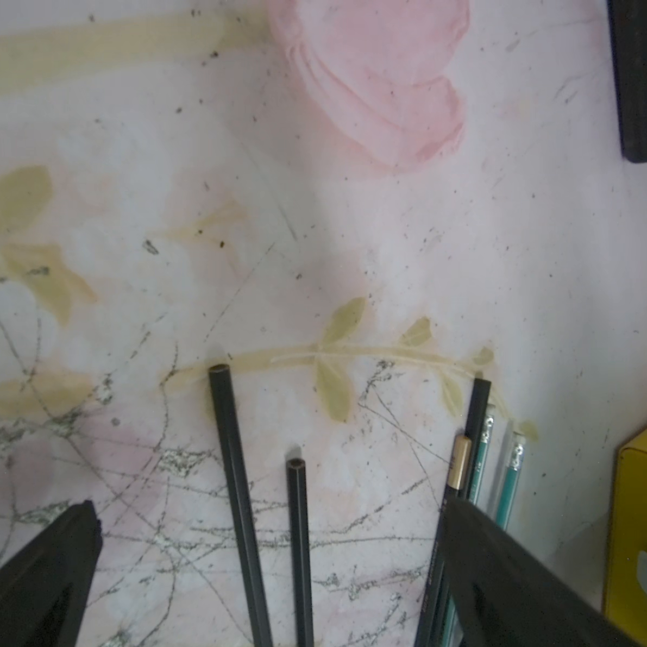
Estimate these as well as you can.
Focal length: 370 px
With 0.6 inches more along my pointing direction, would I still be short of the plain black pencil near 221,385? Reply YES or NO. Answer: YES
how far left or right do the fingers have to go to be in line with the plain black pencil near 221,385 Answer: left 1.6 centimetres
